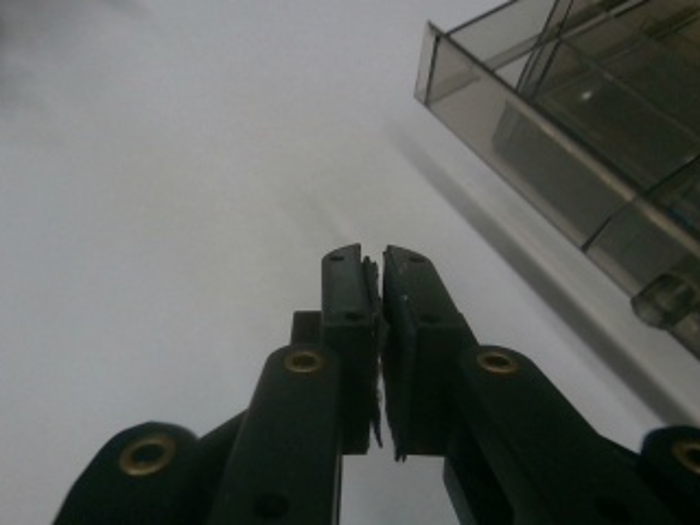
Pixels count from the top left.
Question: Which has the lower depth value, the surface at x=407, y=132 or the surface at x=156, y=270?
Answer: The surface at x=156, y=270 is in front.

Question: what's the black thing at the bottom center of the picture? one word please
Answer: gripper

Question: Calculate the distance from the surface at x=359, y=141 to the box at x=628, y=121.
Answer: The distance is about 12.3 cm.

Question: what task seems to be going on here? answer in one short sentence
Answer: it's not clear, but the robot may be about to do something with the clear plastic container nearby.

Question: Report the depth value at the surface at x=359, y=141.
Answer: 25.6 cm, roughly.

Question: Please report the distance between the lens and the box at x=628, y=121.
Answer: I'd say 18.9 cm.

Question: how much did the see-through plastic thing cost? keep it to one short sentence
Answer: i can't tell its price from a photo.

